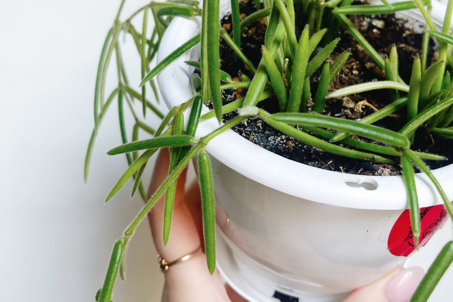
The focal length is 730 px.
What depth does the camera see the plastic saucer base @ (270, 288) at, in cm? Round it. 32
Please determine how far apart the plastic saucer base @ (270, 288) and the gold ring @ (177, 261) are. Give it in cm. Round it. 5
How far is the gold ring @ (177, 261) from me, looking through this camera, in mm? 307
